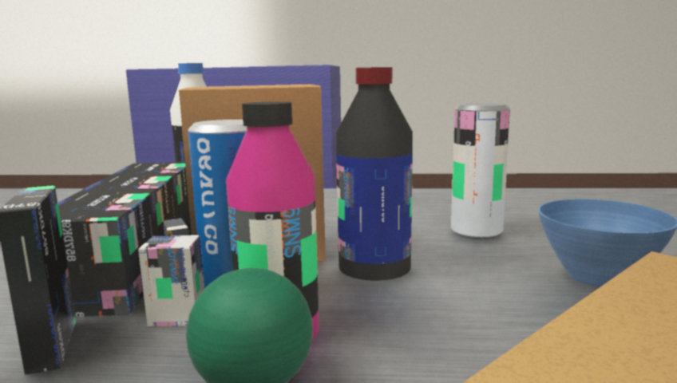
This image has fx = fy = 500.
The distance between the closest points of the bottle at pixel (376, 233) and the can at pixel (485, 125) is 8.6 cm.
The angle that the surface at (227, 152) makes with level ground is 90°.
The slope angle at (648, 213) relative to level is 77°.
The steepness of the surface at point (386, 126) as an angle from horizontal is 61°.
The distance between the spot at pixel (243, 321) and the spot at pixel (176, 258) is 11.4 cm.
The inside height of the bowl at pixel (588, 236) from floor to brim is 5.0 cm.
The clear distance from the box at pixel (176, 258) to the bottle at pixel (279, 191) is 3.0 cm.
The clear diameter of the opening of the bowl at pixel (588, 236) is 9.7 cm.
